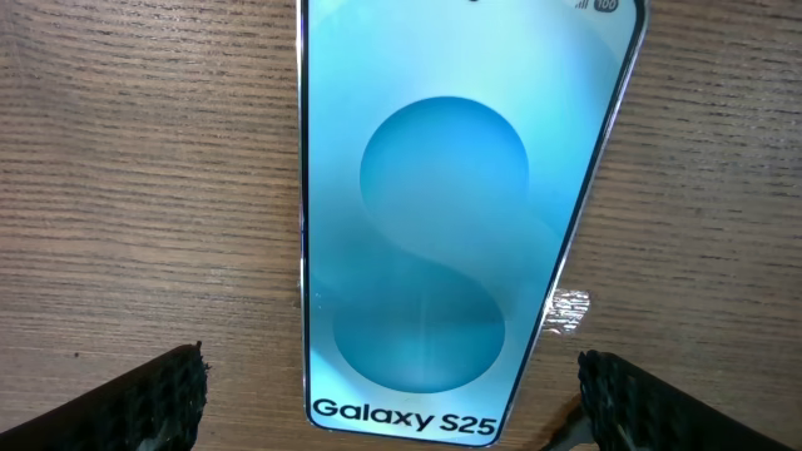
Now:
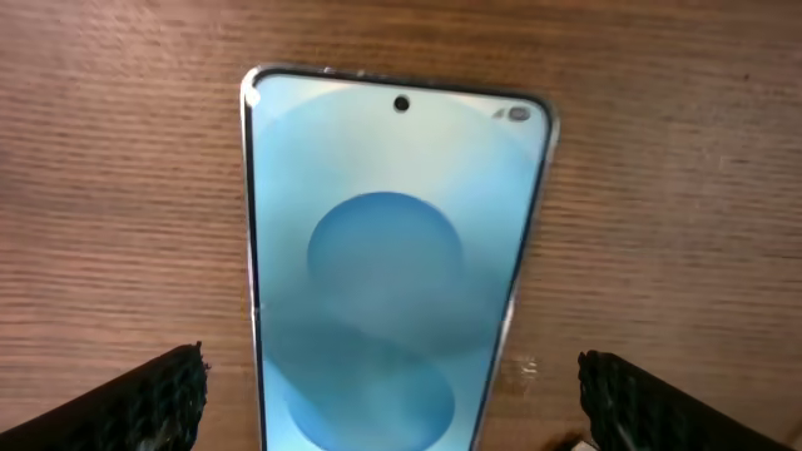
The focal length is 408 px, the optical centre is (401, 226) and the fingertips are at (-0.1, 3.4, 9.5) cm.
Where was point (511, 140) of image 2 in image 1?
[596, 36]
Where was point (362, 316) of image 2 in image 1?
[415, 238]
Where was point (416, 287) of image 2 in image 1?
[474, 209]
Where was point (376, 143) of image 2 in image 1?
[442, 40]
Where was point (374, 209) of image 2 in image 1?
[434, 119]
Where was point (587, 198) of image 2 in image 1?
[666, 114]
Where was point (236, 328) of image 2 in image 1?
[283, 251]
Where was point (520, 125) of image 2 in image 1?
[608, 17]
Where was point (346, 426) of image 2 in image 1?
[391, 355]
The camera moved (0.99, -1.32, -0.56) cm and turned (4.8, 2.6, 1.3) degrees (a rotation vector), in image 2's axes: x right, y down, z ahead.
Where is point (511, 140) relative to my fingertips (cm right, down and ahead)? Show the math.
Same point in image 1: (596, 36)
Lens distortion: small
Corrected for the turn = (596, 36) rotated by (-4.8, -2.6, -1.3) degrees = (564, 75)
Disparity in y = 75 − 140 = -65 px
Pixels from centre = 75 − 226 = -151 px
Depth = (focal length × move down − pixels from centre × move ahead) ÷ disparity = (408 × (-1.32) − (-151) × (-0.56)) ÷ (-65) = (-538.56 − 84.56) ÷ (-65) = -623.12 ÷ (-65) = 9.6 cm
Right of the camera = (x − centre x) × depth ÷ focal length = (511 − 401) × 9.6 ÷ 408 = 2.6 cm
Down from the camera = (y − centre y) × depth ÷ focal length = (140 − 226) × 9.6 ÷ 408 = -2.0 cm
Offset = (right, down, depth) − fingertips = (2.6, -2.0, 9.6) − (-0.1, 3.4, 9.5) = (2.7, -5.4, 0.1) cm
If I closed now, would that point be between the fingertips? no
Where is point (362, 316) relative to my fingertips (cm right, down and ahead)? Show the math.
Same point in image 1: (415, 238)
Lens distortion: small
Corrected for the turn = (415, 238) rotated by (-4.8, -2.6, -1.3) degrees = (397, 272)
Disparity in y = 272 − 316 = -44 px
Pixels from centre = 272 − 226 = 46 px
Depth = (focal length × move down − pixels from centre × move ahead) ÷ disparity = (408 × (-1.32) − 46 × (-0.56)) ÷ (-44) = (-538.56 − (-25.76)) ÷ (-44) = -512.8 ÷ (-44) = 11.7 cm
Right of the camera = (x − centre x) × depth ÷ focal length = (362 − 401) × 11.7 ÷ 408 = -1.1 cm
Down from the camera = (y − centre y) × depth ÷ focal length = (316 − 226) × 11.7 ÷ 408 = 2.6 cm
Offset = (right, down, depth) − fingertips = (-1.1, 2.6, 11.7) − (-0.1, 3.4, 9.5) = (-1.0, -0.8, 2.2) cm
If I closed now, would that point be between the fingertips? no
